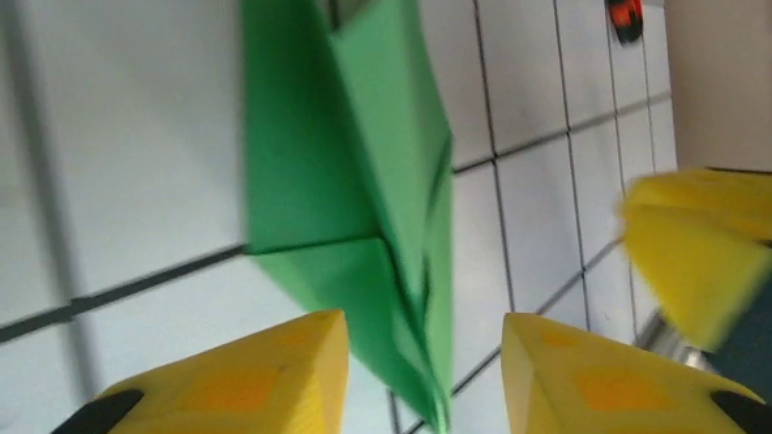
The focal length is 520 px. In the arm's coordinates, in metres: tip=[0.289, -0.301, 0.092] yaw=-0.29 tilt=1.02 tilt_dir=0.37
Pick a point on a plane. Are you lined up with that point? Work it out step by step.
Plane: at (346, 172)
Spot straight below the gripper: (187, 286)
Gap right in the image ≈ 0.058 m
Gap up in the image ≈ 0.034 m
Image right, in the arm's axes = (cos(yaw), sin(yaw)) = (cos(-0.29), sin(-0.29)) = (0.958, -0.286)
Image up, in the arm's axes = (-sin(yaw), cos(yaw)) = (0.286, 0.958)
Move = gap right × image right + gap up × image up = 0.058 × (0.958, -0.286) + 0.034 × (0.286, 0.958) = (0.065, 0.016) m
Goal = tip + move = (0.289, -0.301) + (0.065, 0.016) = (0.354, -0.285) m
Length of the move = √(0.065² + 0.016²) = 0.067 m
Lined up (within 0.02 m)? 0.067 ≥ 0.02, so no
